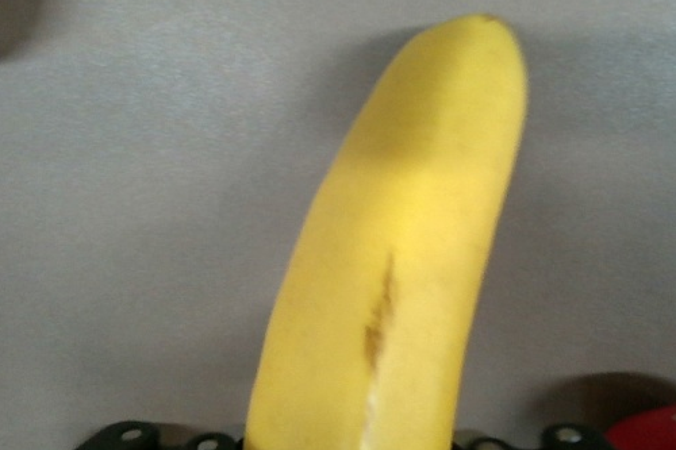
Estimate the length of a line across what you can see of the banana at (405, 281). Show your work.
Actual size ≈ 4.2 cm
Opposite edges: (292, 256), (477, 297)
Size in pixels = sqrt((477 - 292)^2 + (297 - 256)^2) = 189 px
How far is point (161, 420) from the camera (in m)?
0.206
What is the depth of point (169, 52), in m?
0.169
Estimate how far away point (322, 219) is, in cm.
11.6
